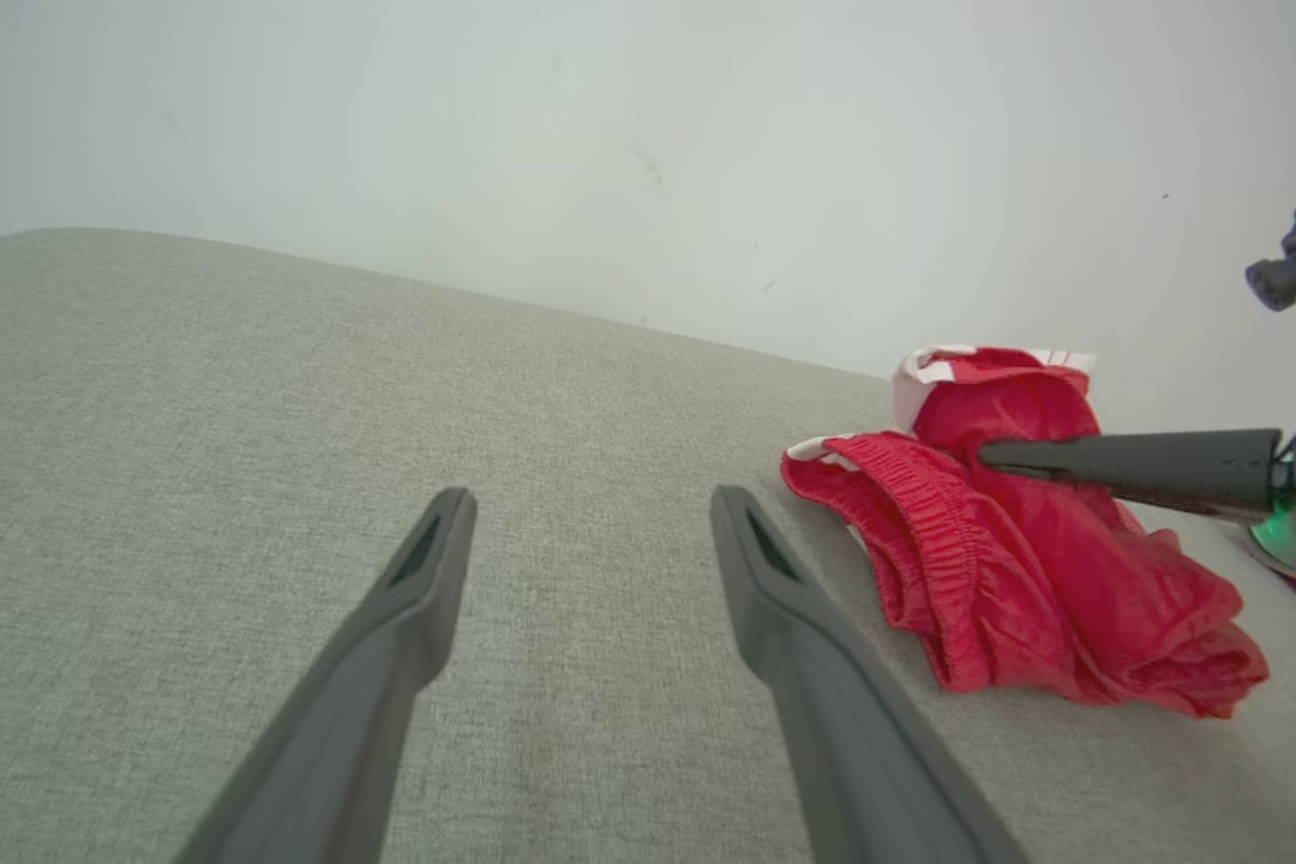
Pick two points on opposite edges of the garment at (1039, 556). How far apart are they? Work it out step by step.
Real span ≈ 13.7 cm
Edge pixels: (899, 366), (1147, 701)
Span in pixels = sqrt((1147 - 899)^2 + (701 - 366)^2) = 417 px
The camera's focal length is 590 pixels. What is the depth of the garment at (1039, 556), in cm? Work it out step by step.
Distance = focal length * real span / span in pixels = 590 * 13.7 / 417 = 19.4 cm
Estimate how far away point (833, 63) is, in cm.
50.1
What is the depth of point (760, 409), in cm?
33.2
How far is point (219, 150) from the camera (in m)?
0.514
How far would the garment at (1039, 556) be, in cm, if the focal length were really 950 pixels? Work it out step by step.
Distance = focal length * real span / span in pixels = 950 * 13.7 / 417 = 31.2 cm
